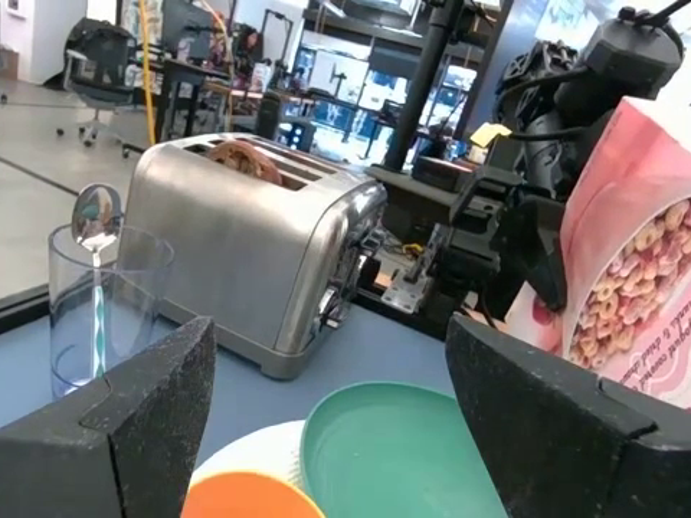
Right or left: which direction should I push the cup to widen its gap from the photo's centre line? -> left
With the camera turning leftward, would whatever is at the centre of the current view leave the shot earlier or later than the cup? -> earlier
